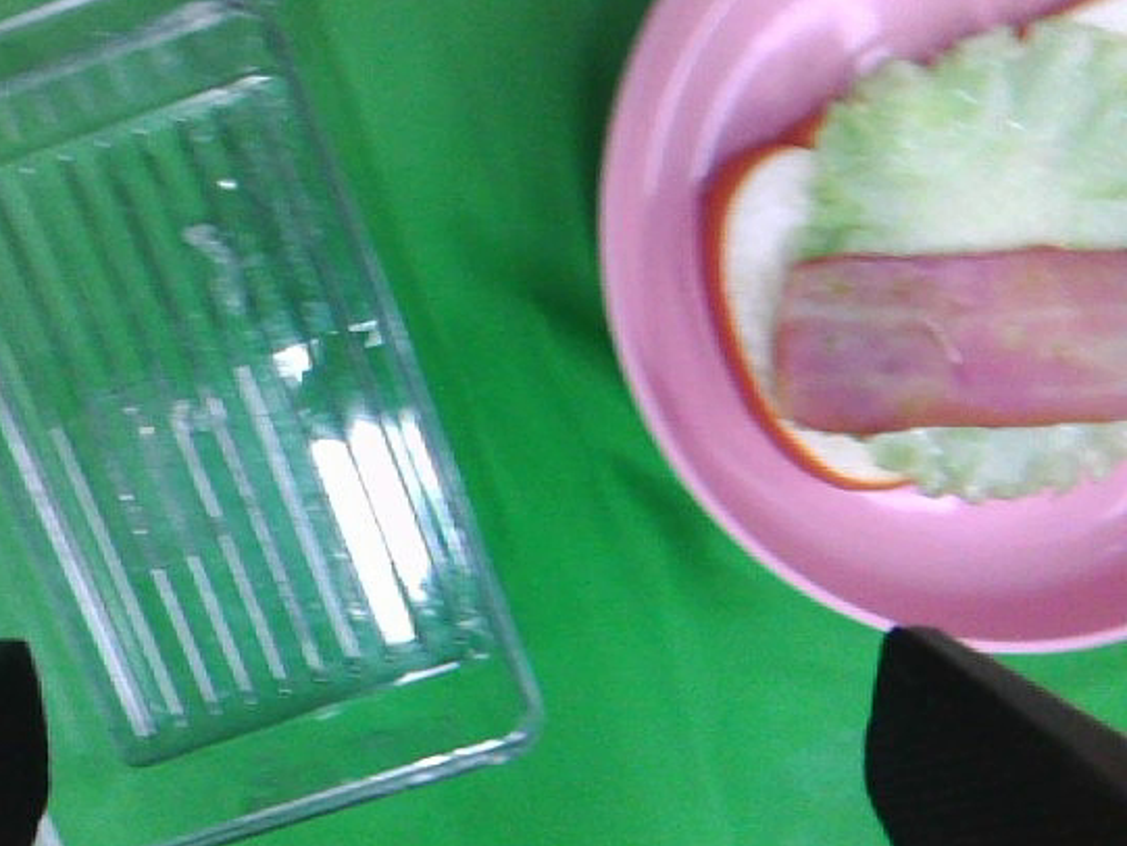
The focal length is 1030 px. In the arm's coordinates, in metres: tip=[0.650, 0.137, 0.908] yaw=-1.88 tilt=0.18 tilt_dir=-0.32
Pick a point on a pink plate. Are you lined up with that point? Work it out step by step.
Pink plate: pixel (736, 59)
Going straight down, the gripper lands at: (442, 434)
Error right in the picture ≈ 0.073 m
Error up in the picture ≈ 0.102 m
Picture right, in the arm's axes = (cos(yaw), sin(yaw)) = (cos(-1.88), sin(-1.88)) = (-0.304, -0.953)
Picture up, in the arm's axes = (-sin(yaw), cos(yaw)) = (0.953, -0.304)
Move = error right · picture right + error up · picture up = 0.073 · (-0.304, -0.953) + 0.102 · (0.953, -0.304) = (0.075, -0.101) m
Target = tip + move = (0.650, 0.137) + (0.075, -0.101) = (0.725, 0.036) m
Distance to move = √(0.075² + (-0.101)²) = 0.126 m
Lined up (within 0.02 m)? 0.126 ≥ 0.02, so no
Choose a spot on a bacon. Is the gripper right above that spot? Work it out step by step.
Bacon: pixel (986, 336)
Going straight down, the gripper lands at: (442, 434)
Error right in the picture ≈ 0.133 m
Error up in the picture ≈ 0.034 m
Picture right, in the arm's axes = (cos(yaw), sin(yaw)) = (cos(-1.88), sin(-1.88)) = (-0.304, -0.953)
Picture up, in the arm's axes = (-sin(yaw), cos(yaw)) = (0.953, -0.304)
Move = error right · picture right + error up · picture up = 0.133 · (-0.304, -0.953) + 0.034 · (0.953, -0.304) = (-0.008, -0.137) m
Target = tip + move = (0.650, 0.137) + (-0.008, -0.137) = (0.642, 0.000) m
Distance to move = √((-0.008)² + (-0.137)²) = 0.137 m
Lined up (within 0.02 m)? 0.137 ≥ 0.02, so no
